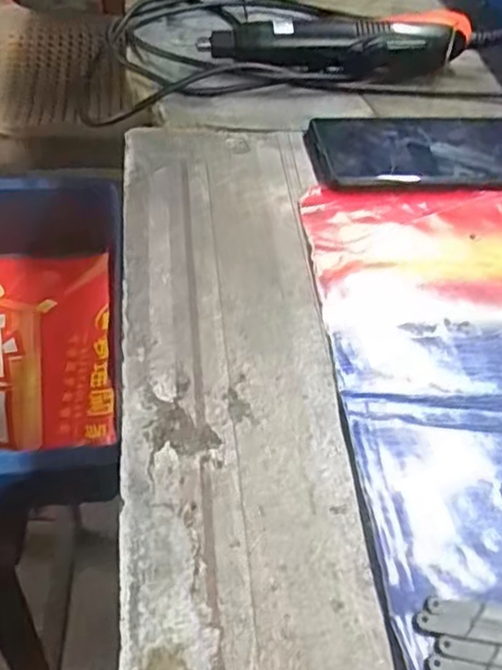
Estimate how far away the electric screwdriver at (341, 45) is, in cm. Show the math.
Edges: (211, 56), (471, 43)
Real size across the view ≈ 20.2 cm
Size in pixels = √((471 − 211)² + (56 − 43)²) = 260 px
Focal length ≈ 700 px
Distance = focal length × real size ÷ size in pixels = 700 × 20.2 ÷ 260 = 54.4 cm
